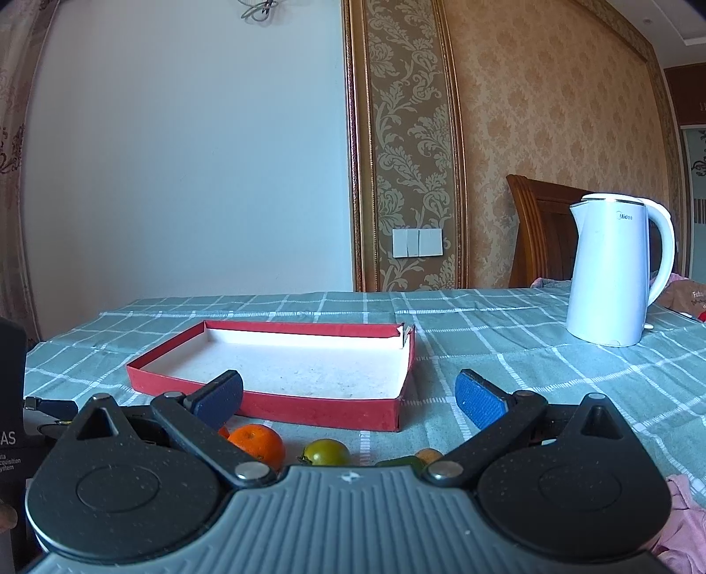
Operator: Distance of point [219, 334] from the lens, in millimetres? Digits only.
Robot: 489
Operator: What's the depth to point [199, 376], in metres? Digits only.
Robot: 0.373
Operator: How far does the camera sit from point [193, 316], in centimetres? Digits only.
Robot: 63.8
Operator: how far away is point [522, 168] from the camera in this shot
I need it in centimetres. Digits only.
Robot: 114.3
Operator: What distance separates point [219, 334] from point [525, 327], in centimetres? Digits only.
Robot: 50.3
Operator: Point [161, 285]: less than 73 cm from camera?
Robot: No.
